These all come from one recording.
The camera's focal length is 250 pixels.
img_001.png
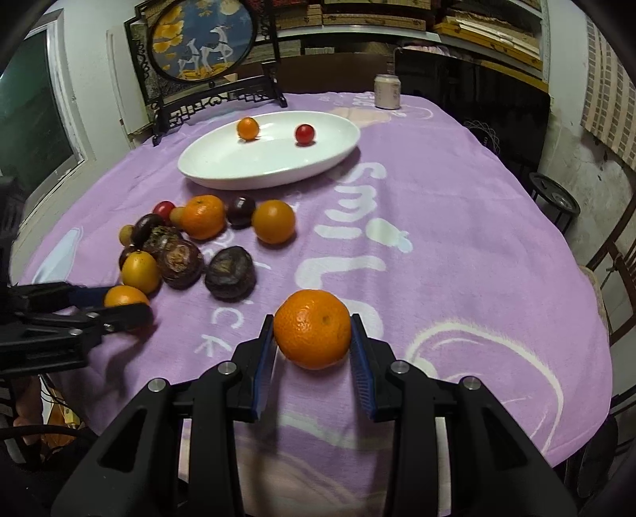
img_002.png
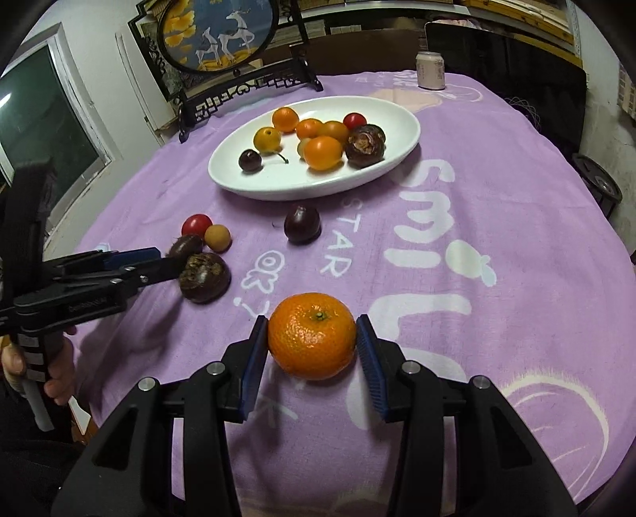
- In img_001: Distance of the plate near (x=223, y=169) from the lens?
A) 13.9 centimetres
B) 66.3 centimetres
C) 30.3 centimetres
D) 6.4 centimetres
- C
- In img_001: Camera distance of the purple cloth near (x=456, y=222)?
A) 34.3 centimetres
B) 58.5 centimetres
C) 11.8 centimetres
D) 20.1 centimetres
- D
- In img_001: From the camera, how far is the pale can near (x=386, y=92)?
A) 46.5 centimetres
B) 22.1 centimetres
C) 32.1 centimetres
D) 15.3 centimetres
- A
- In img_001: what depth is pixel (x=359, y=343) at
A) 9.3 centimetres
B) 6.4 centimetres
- A
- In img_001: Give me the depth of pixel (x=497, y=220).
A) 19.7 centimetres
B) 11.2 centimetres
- A
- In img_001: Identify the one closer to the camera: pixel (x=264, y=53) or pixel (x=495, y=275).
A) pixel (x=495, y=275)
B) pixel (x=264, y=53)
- A
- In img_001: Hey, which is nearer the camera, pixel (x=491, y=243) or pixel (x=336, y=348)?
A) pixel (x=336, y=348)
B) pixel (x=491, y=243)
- A
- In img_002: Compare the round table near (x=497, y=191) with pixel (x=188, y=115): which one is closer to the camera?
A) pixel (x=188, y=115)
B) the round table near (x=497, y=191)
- B
